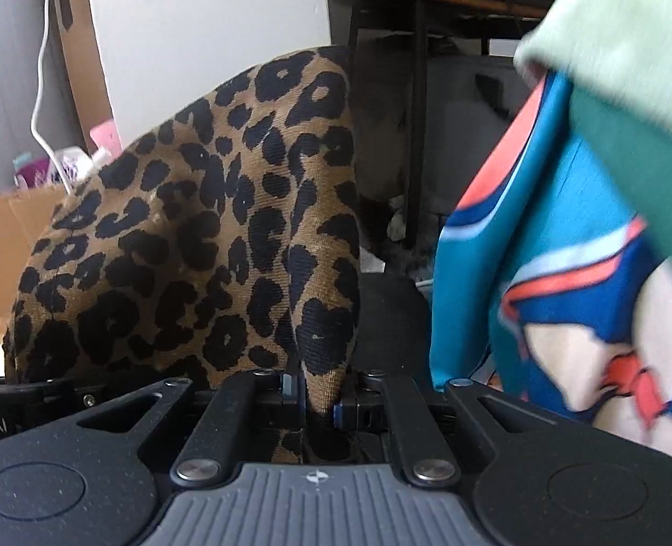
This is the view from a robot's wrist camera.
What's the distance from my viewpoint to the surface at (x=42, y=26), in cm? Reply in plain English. The distance between the camera and the surface at (x=42, y=26) comes out to 52 cm.
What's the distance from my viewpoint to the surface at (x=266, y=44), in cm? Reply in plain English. The distance between the camera and the surface at (x=266, y=44) comes out to 33 cm.
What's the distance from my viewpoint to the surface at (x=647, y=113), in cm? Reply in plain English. The distance between the camera and the surface at (x=647, y=113) comes out to 8 cm.
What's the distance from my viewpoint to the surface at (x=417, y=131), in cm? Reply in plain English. The distance between the camera and the surface at (x=417, y=131) comes out to 52 cm.
